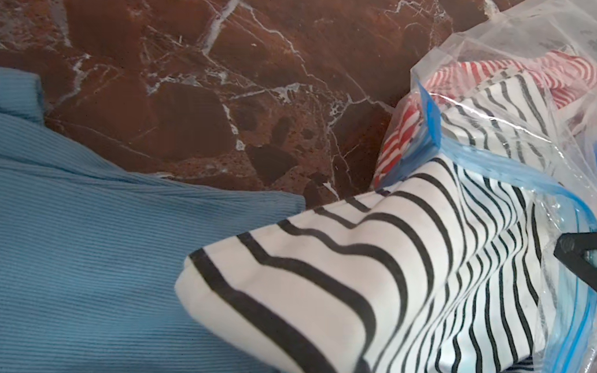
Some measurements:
i need the depth for the blue zip strip at <574, 314> -> Roughly 23 cm.
Tell me the distance between the camera and pixel <185, 216>. -> It's about 20 cm away.
What's the spatial distance between pixel <185, 216> and the blue zip strip at <574, 314>? -> About 24 cm apart.
If you measured from the camera, would pixel <10, 224> or pixel <239, 217> be closer? -> Going with pixel <10, 224>.
quick check: pixel <75, 154> or pixel <218, 33> closer to cam? -> I'd say pixel <75, 154>.
What's the camera's distance to pixel <251, 114>? -> The camera is 24 cm from pixel <251, 114>.
What depth would a depth sensor at the camera report for pixel <333, 19>? -> Around 27 cm.
